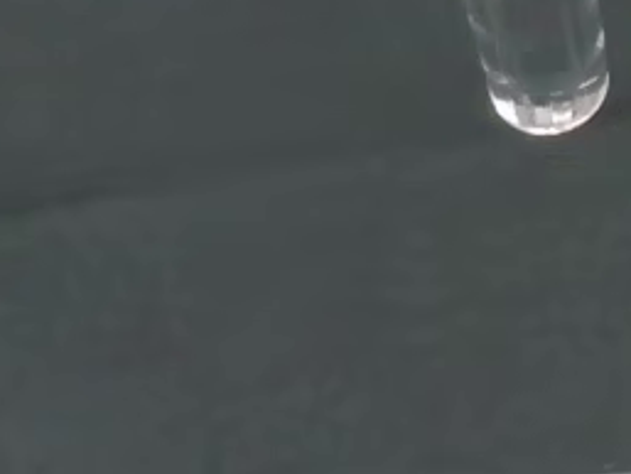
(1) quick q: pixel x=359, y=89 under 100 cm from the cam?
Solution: yes
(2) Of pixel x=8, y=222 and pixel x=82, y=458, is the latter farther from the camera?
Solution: no
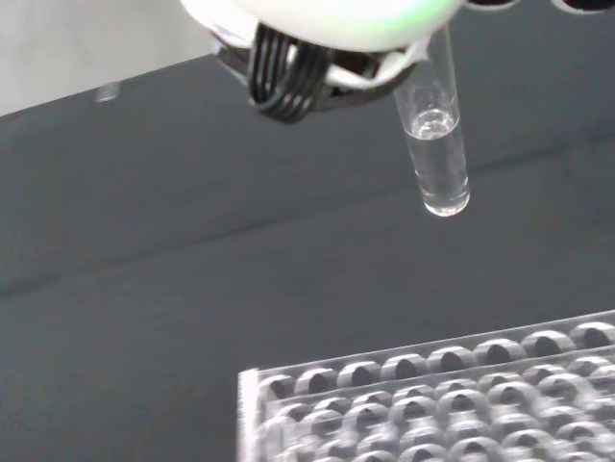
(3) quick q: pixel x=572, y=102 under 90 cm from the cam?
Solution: yes
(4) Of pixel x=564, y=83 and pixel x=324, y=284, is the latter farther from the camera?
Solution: no
